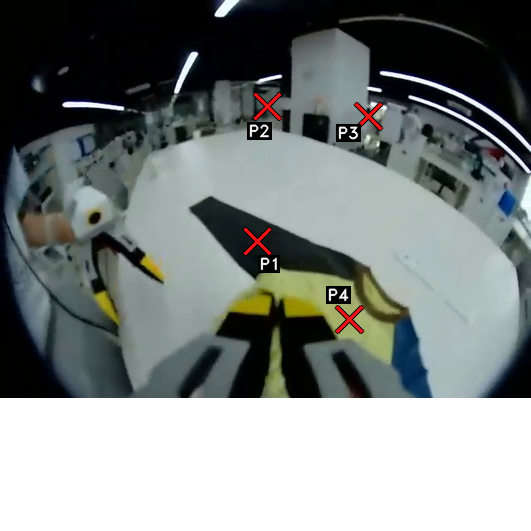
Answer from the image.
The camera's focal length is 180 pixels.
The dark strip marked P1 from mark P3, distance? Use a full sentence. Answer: The real-world distance between the dark strip marked P1 and mark P3 is approximately 2.47 metres.
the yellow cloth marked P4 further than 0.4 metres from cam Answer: No.
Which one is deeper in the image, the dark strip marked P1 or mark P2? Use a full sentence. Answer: Out of mark P2 and the dark strip marked P1, the one further from the camera is mark P2.
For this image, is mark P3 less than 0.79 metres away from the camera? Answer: No.
